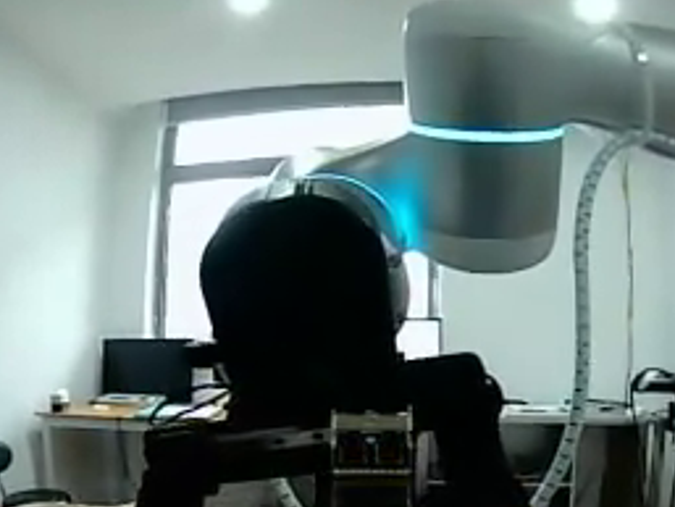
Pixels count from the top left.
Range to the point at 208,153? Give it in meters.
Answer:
3.42 meters
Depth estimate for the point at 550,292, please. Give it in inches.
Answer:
111 inches
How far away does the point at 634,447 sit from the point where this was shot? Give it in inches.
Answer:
91 inches
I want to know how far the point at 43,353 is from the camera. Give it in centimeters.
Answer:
258 centimeters
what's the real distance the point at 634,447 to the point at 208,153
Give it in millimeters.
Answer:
2960 millimeters
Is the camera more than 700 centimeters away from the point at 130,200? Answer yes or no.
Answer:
No
